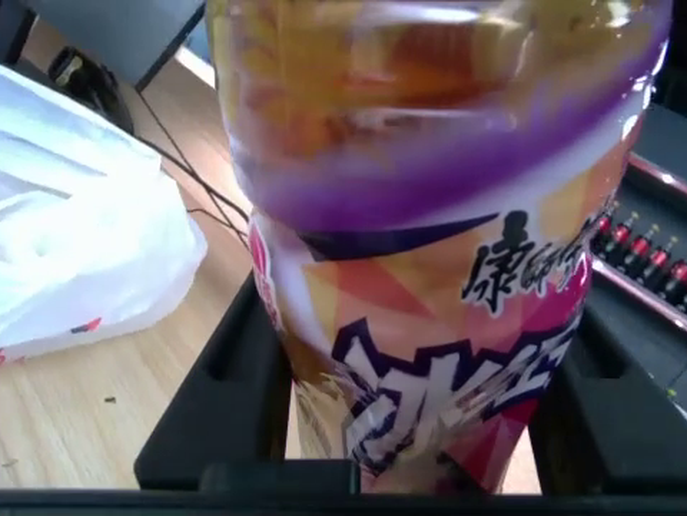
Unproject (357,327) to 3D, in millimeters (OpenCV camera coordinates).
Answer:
(2, 10, 70)

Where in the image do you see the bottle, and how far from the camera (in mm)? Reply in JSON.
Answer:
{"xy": [440, 258], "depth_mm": 62}

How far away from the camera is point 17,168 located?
429 millimetres

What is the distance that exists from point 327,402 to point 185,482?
2.7 centimetres

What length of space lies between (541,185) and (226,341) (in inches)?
2.44

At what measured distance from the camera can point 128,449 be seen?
26.6 cm

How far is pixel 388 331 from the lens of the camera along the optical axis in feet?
0.23

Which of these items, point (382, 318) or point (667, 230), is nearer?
point (382, 318)

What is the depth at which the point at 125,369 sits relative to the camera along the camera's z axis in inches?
12.61

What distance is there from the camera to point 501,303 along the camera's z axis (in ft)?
0.22

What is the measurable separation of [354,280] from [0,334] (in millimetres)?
220

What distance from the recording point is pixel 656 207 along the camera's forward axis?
1796 mm

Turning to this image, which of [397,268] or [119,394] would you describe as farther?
[119,394]

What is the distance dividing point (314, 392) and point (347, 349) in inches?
0.71

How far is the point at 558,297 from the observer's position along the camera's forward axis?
70 millimetres

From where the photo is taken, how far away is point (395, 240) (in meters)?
0.06

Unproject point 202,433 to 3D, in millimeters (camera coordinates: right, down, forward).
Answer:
(-21, 27, 72)

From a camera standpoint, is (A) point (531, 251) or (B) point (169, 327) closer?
(A) point (531, 251)
